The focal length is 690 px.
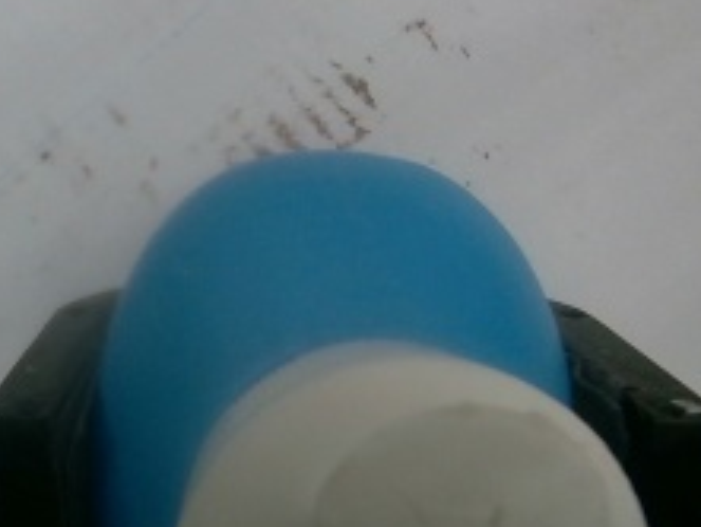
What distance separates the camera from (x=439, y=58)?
0.926ft

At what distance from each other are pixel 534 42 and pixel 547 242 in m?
0.079

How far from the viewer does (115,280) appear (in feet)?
0.853

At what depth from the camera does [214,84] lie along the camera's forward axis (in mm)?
266

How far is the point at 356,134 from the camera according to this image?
0.907 ft

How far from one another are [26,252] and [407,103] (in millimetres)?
160

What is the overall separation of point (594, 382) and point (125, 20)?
0.764 feet

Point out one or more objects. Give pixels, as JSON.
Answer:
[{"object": "bottle", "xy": [321, 277]}]

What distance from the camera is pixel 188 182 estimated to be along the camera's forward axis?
0.265 metres

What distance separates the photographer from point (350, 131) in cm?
27.6

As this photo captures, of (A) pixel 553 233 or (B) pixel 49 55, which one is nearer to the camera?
(B) pixel 49 55

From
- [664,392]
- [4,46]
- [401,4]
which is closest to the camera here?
[664,392]

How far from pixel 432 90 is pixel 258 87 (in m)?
0.069

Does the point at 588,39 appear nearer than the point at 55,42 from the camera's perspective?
No

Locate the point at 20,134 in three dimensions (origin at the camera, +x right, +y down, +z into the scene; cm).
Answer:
(-12.8, -5.0, 25.3)

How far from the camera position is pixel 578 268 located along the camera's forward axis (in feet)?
0.962

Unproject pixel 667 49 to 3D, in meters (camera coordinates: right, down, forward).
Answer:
(0.124, -0.085, 0.299)

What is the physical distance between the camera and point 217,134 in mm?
267
